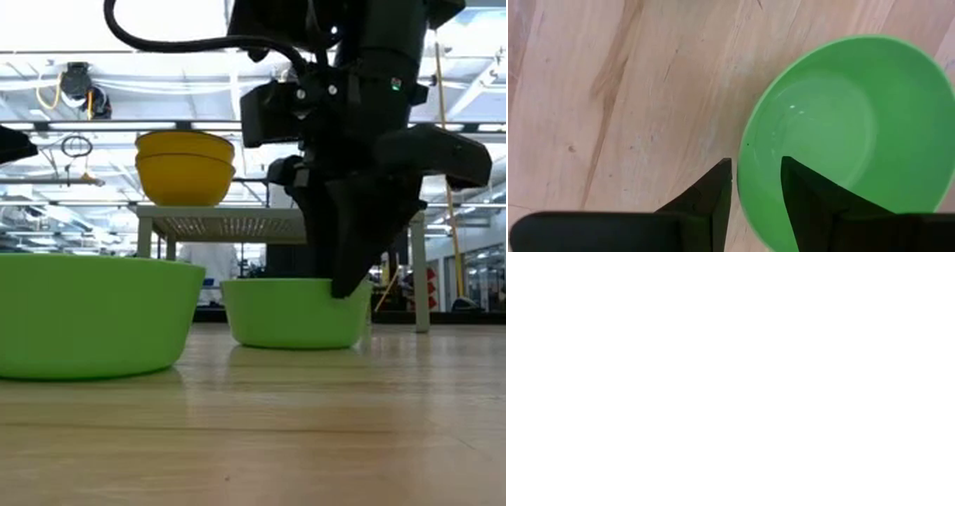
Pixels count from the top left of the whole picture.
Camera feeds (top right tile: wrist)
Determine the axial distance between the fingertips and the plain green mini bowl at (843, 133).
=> 3.8 cm
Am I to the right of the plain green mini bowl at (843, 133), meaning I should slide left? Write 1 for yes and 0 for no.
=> 0
